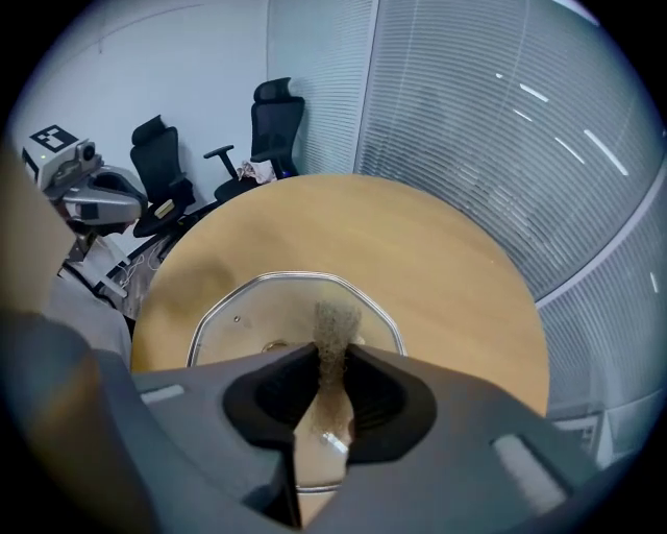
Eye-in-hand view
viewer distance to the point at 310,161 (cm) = 109.9
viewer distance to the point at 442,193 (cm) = 53.4
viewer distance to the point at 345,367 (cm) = 9.5
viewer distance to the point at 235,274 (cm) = 25.3
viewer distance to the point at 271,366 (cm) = 6.4
